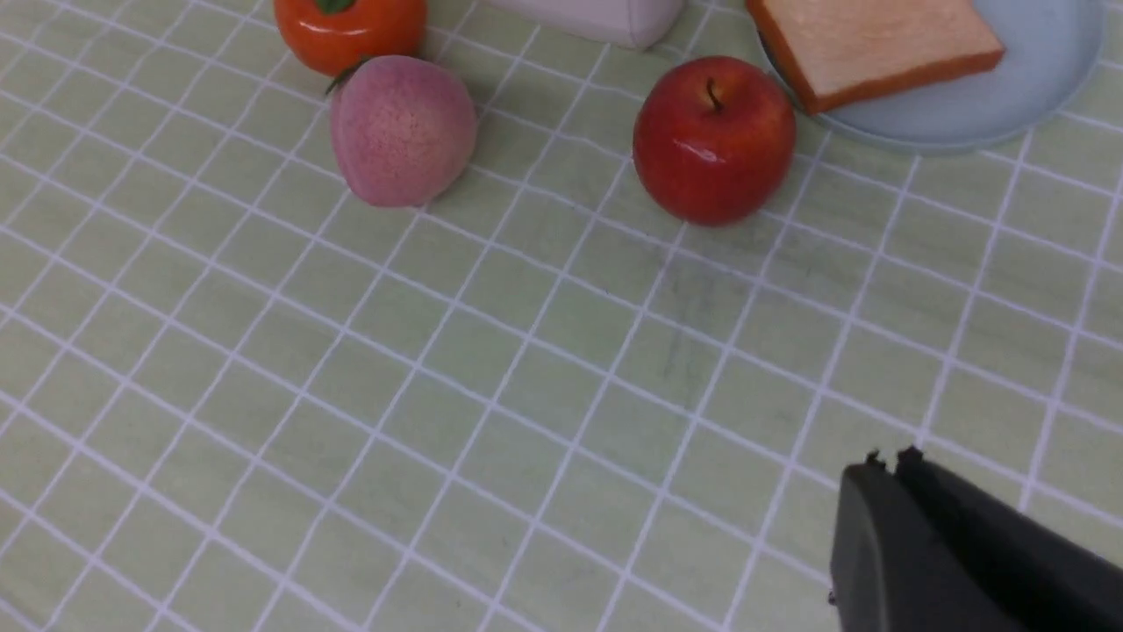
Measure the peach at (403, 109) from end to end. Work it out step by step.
Physical size ≈ 7.7 cm
Edges: (403, 56), (403, 205)
Apparent size = 205 - 56 = 149 px
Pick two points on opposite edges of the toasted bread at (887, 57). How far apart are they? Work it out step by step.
Physical size ≈ 11.7 cm
Edges: (772, 57), (1002, 57)
Apparent size = 1002 - 772 = 230 px
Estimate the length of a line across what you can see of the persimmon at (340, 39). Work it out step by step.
Physical size ≈ 8.2 cm
Edges: (282, 39), (423, 39)
Apparent size = 423 - 282 = 141 px
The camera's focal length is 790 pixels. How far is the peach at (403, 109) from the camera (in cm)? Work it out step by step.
Depth = focal length · physical size / apparent size = 790 · 7.7 / 149 = 40.8 cm
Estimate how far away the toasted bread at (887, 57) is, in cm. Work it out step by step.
Depth = focal length · physical size / apparent size = 790 · 11.7 / 230 = 40.2 cm
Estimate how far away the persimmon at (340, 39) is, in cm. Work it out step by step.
Depth = focal length · physical size / apparent size = 790 · 8.2 / 141 = 45.9 cm
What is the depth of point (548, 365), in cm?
41.3
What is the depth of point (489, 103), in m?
0.489
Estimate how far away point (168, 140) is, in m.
0.514
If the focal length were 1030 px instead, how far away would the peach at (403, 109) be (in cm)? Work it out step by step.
Depth = focal length · physical size / apparent size = 1030 · 7.7 / 149 = 53.2 cm
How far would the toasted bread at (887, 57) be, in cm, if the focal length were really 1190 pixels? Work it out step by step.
Depth = focal length · physical size / apparent size = 1190 · 11.7 / 230 = 60.5 cm
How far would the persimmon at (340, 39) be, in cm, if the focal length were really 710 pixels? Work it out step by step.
Depth = focal length · physical size / apparent size = 710 · 8.2 / 141 = 41.3 cm
